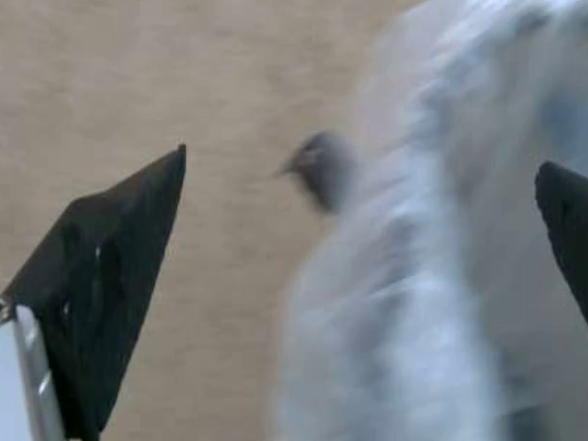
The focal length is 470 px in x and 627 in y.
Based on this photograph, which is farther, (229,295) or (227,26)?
(227,26)

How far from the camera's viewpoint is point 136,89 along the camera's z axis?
0.504m

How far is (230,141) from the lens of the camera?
48.7 cm

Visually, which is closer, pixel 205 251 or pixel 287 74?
pixel 205 251

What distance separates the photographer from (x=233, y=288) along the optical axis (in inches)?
16.61

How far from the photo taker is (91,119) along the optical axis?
481 mm

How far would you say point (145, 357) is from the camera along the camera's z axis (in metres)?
0.389

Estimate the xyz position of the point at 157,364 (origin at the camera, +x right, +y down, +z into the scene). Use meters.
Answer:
(-0.110, 0.087, 0.389)

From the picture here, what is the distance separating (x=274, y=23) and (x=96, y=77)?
20.9cm

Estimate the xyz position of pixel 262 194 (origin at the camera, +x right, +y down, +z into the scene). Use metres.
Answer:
(-0.031, -0.020, 0.464)

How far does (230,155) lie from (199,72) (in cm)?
9.5

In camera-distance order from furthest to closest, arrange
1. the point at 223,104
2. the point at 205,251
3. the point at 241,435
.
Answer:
the point at 223,104, the point at 205,251, the point at 241,435

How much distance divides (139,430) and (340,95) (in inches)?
12.90

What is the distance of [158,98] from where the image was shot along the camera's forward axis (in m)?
0.501

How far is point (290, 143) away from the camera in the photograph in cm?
49.3

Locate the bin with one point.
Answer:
(535, 118)

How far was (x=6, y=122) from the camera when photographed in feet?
1.541

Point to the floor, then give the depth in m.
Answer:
(56,6), 0.541 m

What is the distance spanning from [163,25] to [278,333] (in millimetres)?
314
